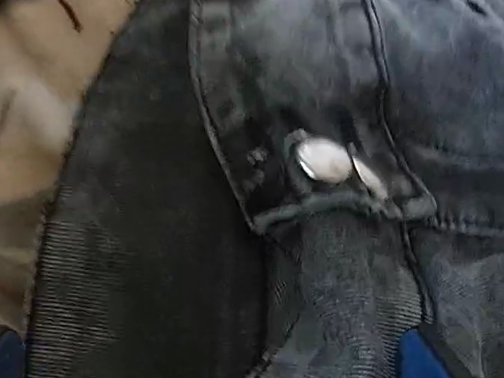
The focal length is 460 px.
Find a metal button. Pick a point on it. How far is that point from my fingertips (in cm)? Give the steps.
Where the fingertips would meet: at (206, 317), depth ~ 13.1 cm
Metal button: at (325, 160), depth ~ 11.5 cm
Forward = object depth - fingertip depth = 11.5 - 13.1 = -1.6 cm
Right of the fingertips ~ 3.1 cm
Down from the fingertips ~ -4.4 cm
Straight-line distance = sqrt(forward**2 + right**2 + down**2) = sqrt((-1.6)**2 + 3.1**2 + (-4.4)**2) = 5.6 cm
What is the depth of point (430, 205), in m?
0.125
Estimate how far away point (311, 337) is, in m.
0.103
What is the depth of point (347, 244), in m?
0.108
